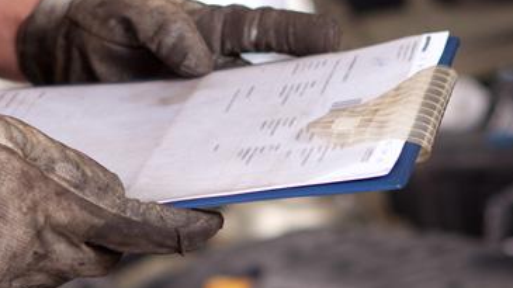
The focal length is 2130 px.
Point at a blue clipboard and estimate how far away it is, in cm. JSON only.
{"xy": [333, 187], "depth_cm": 113.9}
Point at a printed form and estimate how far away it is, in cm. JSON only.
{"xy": [224, 121], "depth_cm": 131.0}
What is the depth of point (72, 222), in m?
1.231
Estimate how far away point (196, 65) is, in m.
1.424
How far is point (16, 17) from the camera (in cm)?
156.8
